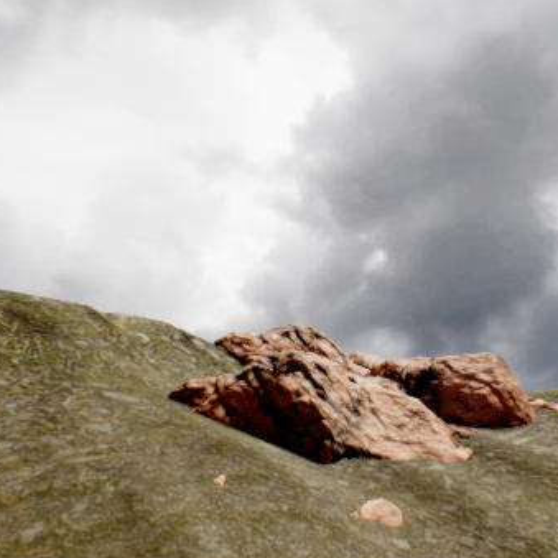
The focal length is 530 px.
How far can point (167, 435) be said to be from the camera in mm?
28019

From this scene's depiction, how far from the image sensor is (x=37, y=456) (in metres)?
24.9

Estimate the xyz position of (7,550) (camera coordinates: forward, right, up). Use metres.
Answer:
(18.01, -8.17, -8.25)

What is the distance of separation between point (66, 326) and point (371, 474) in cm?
2764

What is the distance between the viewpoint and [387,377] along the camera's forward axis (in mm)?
39940

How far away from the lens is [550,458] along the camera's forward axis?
29.5m

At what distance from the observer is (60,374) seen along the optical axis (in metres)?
36.1

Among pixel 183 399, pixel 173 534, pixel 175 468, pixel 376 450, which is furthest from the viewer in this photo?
pixel 183 399

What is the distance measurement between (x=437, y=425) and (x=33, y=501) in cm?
2276

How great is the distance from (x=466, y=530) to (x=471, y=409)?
51.1 ft

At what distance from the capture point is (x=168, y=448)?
2645 cm

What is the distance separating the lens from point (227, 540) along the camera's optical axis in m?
18.7

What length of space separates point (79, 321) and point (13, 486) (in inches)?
977

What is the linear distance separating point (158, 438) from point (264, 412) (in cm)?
716

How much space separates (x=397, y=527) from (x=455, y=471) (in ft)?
23.6

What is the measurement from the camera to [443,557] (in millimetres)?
20677

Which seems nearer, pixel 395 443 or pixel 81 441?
pixel 81 441

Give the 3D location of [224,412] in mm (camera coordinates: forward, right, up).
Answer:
(32902, -3000, -7868)

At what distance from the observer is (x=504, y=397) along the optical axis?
3683cm

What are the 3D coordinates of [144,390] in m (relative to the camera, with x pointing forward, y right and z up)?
(35.89, -8.42, -7.08)

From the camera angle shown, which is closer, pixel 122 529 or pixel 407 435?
pixel 122 529

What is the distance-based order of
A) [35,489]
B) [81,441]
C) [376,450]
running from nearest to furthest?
[35,489] < [81,441] < [376,450]
